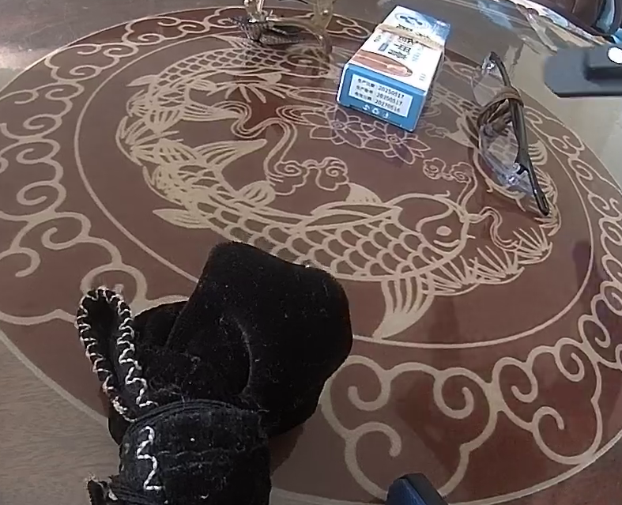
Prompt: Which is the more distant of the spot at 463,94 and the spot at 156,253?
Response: spot at 463,94

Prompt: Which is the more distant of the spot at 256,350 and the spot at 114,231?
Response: spot at 114,231

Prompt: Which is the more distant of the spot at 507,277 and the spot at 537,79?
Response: spot at 537,79

